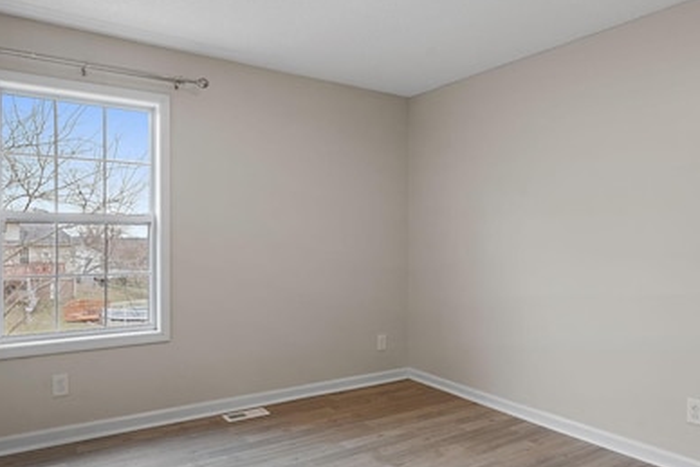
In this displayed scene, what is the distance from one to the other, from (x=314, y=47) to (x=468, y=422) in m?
2.65

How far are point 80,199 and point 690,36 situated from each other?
356 cm

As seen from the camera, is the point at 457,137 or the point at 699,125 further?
the point at 457,137

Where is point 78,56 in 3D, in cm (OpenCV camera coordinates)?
(-158, -103, 334)

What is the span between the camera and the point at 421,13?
301cm

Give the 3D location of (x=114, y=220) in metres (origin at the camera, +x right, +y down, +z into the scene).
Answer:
(-1.47, -0.07, 3.51)

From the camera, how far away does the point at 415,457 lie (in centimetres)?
293

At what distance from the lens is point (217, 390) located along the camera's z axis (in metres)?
3.76

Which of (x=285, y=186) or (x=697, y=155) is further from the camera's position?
(x=285, y=186)

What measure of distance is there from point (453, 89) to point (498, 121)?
0.58 m

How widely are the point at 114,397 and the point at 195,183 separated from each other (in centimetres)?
145

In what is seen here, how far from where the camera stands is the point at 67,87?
3.32 meters

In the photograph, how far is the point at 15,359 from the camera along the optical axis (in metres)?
3.14

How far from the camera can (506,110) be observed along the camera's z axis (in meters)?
3.80

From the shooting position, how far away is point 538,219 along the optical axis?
11.6 ft

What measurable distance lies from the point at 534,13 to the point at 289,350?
278 cm

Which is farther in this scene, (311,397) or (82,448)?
(311,397)

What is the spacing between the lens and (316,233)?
13.9 feet

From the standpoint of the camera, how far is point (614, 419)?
3.03 m

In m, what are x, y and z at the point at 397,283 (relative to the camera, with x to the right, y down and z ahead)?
(0.42, 0.44, 4.65)

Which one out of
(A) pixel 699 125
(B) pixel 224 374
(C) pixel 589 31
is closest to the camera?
(A) pixel 699 125

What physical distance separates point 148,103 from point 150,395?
1.87m

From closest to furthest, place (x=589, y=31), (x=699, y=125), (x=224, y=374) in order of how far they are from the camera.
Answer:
(x=699, y=125) < (x=589, y=31) < (x=224, y=374)
